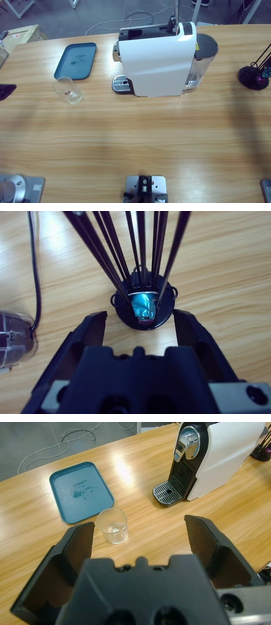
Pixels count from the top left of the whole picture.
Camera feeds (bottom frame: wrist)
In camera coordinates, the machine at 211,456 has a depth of 273 mm.
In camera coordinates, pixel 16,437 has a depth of 1823 mm.
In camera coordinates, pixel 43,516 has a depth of 397 mm.
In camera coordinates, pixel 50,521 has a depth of 390 mm.
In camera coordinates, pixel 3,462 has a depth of 1590 mm.
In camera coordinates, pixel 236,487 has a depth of 448 mm.
